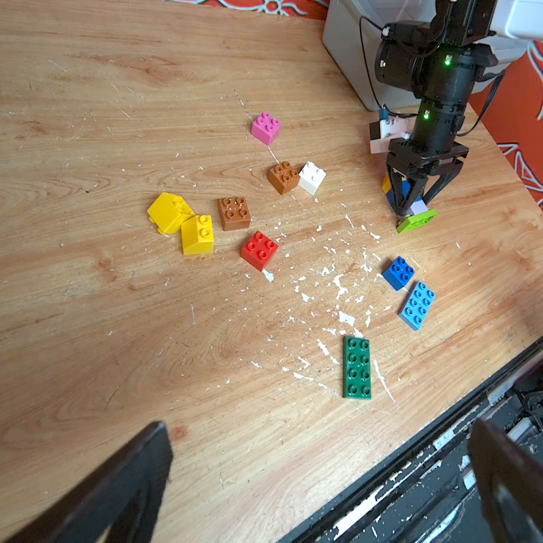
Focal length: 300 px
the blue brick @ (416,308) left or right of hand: right
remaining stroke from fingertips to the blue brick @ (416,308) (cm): 28.4
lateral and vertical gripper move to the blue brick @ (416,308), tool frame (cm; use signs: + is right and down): 13.8, 15.3
